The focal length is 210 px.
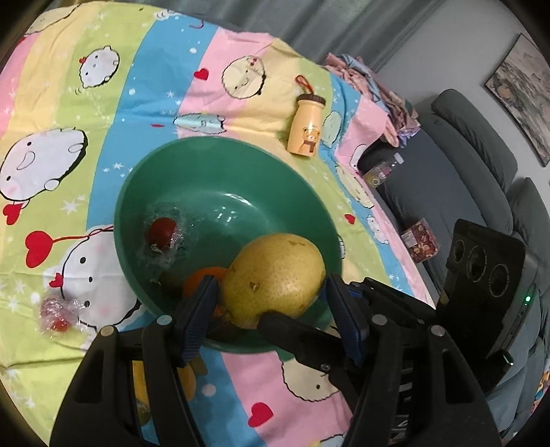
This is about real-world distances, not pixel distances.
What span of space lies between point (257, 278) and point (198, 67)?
368 mm

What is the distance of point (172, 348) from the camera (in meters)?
0.062

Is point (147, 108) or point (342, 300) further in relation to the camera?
point (147, 108)

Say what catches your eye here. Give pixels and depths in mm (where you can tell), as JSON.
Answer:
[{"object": "small yellow bear bottle", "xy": [305, 131], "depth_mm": 406}, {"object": "green bowl", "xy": [213, 144], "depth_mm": 210}, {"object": "grey sofa", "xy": [474, 144]}, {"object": "large yellow-green pomelo", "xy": [275, 272], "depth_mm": 103}]

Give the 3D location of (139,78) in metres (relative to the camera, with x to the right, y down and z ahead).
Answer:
(-0.229, -0.246, 0.233)

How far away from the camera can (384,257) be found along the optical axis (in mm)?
425

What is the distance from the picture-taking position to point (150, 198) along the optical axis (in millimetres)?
170

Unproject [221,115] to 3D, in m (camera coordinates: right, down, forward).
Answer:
(-0.109, -0.217, 0.369)

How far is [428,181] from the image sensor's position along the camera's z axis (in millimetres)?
618

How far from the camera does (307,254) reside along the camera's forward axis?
0.370ft

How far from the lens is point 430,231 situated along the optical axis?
21.65 inches

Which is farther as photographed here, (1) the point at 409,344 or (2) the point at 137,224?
(2) the point at 137,224

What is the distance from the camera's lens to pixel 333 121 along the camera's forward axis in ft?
1.725

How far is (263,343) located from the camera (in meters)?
0.127

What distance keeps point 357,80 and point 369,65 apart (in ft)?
2.391

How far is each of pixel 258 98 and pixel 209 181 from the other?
244 mm

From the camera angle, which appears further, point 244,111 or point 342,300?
point 244,111

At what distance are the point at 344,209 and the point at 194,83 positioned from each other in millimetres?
385
